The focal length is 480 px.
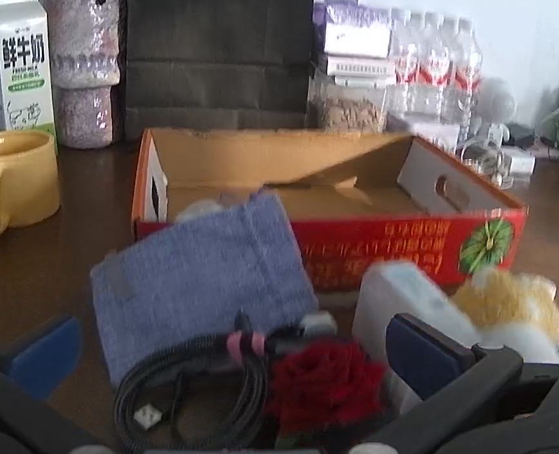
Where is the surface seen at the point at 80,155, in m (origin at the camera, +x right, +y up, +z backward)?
(-0.276, 0.098, -0.622)

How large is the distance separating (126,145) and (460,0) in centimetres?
60.9

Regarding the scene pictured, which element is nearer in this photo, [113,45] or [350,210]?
[350,210]

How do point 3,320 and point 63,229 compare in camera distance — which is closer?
point 3,320

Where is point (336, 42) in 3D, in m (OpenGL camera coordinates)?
(0.079, 0.243, -0.603)

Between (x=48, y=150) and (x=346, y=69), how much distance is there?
1.269 feet

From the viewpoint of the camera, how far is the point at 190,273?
307mm

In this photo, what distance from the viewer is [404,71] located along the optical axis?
28.51 inches

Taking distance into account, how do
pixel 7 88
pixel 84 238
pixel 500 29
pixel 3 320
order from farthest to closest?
1. pixel 500 29
2. pixel 7 88
3. pixel 84 238
4. pixel 3 320

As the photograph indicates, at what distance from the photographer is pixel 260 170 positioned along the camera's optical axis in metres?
0.552

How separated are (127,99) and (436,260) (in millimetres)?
465

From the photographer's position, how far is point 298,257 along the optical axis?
1.055 ft

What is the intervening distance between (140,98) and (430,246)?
448 mm

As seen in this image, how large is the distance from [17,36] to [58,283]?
0.359 meters

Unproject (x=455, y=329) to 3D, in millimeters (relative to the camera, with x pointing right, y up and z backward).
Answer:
(96, -56, -244)

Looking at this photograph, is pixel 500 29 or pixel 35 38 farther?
pixel 500 29

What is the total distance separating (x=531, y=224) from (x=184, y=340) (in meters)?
0.451

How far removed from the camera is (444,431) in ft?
0.227

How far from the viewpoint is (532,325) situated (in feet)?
0.844

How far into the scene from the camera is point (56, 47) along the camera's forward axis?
56.4cm

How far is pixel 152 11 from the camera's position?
1.910 ft

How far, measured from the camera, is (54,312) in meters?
0.324

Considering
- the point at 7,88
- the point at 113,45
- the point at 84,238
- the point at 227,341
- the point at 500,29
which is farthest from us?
the point at 500,29
